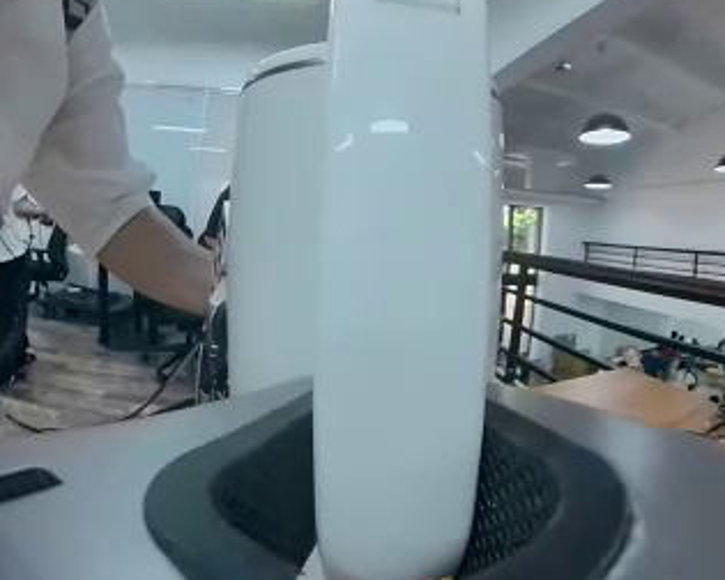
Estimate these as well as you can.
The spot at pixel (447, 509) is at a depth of 3.1 inches.
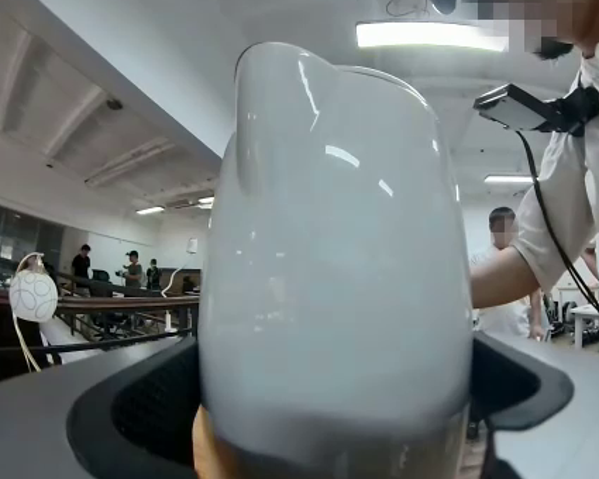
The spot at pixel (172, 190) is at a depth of 201.2 inches.
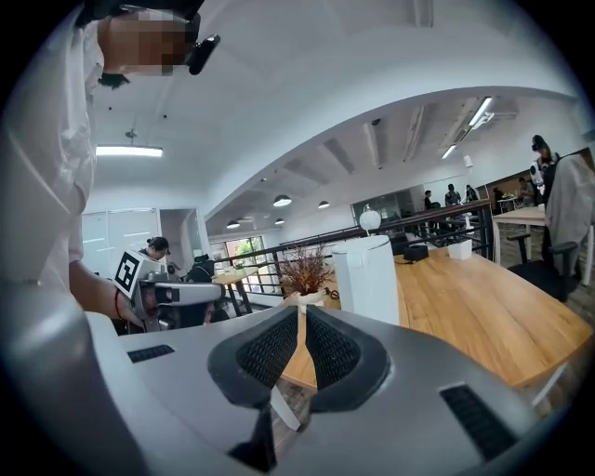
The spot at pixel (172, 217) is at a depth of 110.9 inches.
